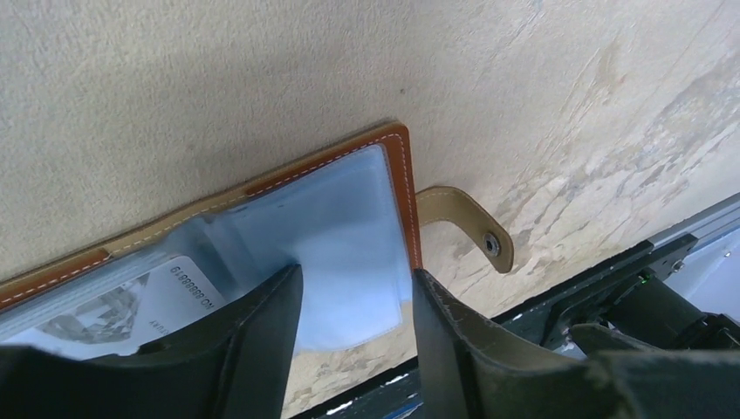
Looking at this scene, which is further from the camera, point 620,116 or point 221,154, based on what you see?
point 620,116

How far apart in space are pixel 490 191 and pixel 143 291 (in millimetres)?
152

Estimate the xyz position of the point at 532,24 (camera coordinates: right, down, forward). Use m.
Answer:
(0.057, -0.068, 0.134)

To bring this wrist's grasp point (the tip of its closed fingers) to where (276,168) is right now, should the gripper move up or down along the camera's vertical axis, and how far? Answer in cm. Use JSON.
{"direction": "up", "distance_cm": 3.9}

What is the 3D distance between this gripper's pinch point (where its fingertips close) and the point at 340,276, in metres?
0.007

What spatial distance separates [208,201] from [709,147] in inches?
14.01

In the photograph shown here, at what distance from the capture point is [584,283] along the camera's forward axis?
33.9 centimetres

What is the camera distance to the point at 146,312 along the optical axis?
0.387 feet

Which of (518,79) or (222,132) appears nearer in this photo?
(222,132)

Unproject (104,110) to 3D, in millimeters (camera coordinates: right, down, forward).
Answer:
(-66, -25, 90)

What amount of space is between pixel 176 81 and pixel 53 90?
2.5cm

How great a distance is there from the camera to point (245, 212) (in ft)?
0.382

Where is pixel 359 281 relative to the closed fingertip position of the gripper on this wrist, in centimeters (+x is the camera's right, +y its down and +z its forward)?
(0.1, 0.5, 1.0)

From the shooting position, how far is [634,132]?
217 mm

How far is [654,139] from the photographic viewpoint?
0.235 m

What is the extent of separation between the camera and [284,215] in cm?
12.4

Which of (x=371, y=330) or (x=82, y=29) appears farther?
(x=371, y=330)

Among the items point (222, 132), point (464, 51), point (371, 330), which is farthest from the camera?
point (371, 330)

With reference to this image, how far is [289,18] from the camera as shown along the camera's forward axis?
0.318 ft

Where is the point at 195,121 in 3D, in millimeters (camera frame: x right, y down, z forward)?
(-49, -25, 102)

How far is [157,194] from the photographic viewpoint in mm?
110

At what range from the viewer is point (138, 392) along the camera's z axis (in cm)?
4.6

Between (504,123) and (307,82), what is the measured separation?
0.297 ft

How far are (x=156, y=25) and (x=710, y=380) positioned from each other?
0.364ft

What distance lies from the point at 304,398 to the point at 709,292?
66.8 cm

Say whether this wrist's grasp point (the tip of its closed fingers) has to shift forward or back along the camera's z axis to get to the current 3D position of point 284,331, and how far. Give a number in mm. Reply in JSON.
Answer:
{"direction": "back", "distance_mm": 35}

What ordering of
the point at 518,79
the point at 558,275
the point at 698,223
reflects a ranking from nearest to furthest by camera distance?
the point at 518,79 < the point at 558,275 < the point at 698,223
